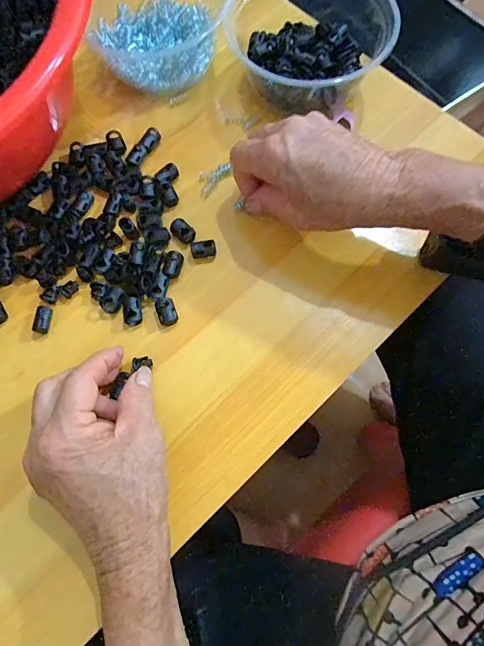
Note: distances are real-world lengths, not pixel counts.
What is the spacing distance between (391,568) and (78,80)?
49.2cm

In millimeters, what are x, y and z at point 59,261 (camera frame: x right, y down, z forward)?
(-143, -48, 331)

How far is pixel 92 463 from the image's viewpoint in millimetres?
235

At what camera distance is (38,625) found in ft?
0.902

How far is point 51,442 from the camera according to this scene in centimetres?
23.2

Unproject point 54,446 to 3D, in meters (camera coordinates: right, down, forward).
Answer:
(-0.102, 0.067, 0.231)

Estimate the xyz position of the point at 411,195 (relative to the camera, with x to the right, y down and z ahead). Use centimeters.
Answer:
(10.2, -7.7, 25.5)

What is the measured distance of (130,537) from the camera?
0.232 m

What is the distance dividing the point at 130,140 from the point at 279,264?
0.565 ft

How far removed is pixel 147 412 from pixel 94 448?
4.1cm

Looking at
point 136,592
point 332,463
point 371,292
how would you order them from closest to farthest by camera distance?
point 136,592 < point 371,292 < point 332,463

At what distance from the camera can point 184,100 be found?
0.384 m

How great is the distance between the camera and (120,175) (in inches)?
13.94

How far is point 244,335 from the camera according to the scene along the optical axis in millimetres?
315

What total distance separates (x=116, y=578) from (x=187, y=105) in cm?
36.6

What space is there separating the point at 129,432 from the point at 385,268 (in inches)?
8.71

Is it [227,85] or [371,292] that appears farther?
[227,85]

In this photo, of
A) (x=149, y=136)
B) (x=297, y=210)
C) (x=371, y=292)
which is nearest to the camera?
(x=297, y=210)

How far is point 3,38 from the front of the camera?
342mm

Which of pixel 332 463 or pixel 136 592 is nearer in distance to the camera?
pixel 136 592

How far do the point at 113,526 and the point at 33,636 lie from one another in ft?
0.379

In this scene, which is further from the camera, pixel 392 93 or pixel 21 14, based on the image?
pixel 392 93

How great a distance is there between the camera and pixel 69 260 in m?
0.330
